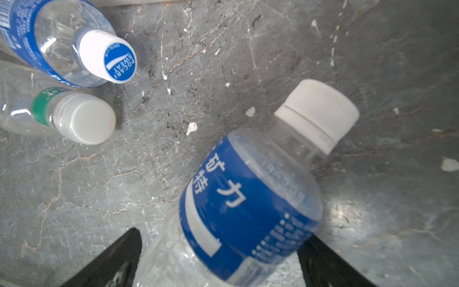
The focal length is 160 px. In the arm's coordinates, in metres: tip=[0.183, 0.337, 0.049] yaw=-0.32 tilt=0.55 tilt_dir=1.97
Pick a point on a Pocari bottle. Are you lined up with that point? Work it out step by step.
Pocari bottle: pixel (247, 214)
Where the gripper would land: (217, 235)
Gap right in the picture: about 0.023 m
Gap up in the picture: about 0.027 m
Picture right, in the arm's axes = (cos(yaw), sin(yaw)) = (cos(-0.32), sin(-0.32)) = (0.949, -0.315)
Picture up, in the arm's axes = (-sin(yaw), cos(yaw)) = (0.315, 0.949)
Move = gap right * picture right + gap up * picture up = 0.023 * (0.949, -0.315) + 0.027 * (0.315, 0.949) = (0.030, 0.018) m
New position = tip + move = (0.183, 0.337) + (0.030, 0.018) = (0.213, 0.355) m
Distance to move = sqrt(0.030^2 + 0.018^2) = 0.035 m
Lined up (within 0.02 m)? 0.035 >= 0.02, so no
